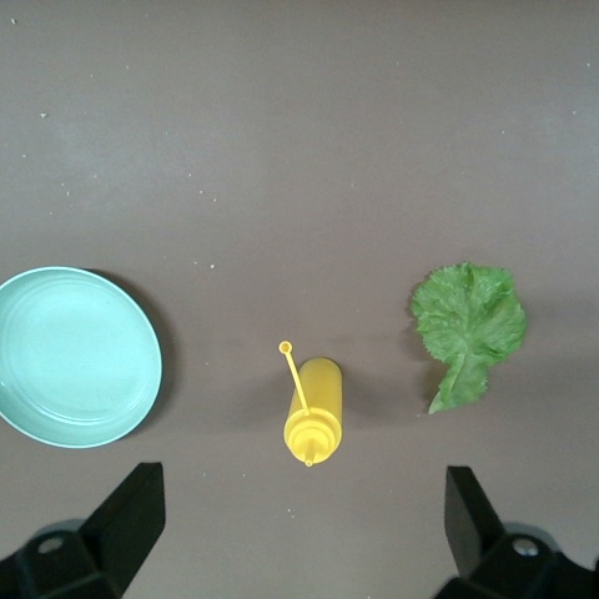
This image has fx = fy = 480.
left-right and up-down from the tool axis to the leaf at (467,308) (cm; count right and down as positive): 15, -1
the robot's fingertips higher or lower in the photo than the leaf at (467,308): lower
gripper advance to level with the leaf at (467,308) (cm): 34
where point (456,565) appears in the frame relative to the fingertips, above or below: below
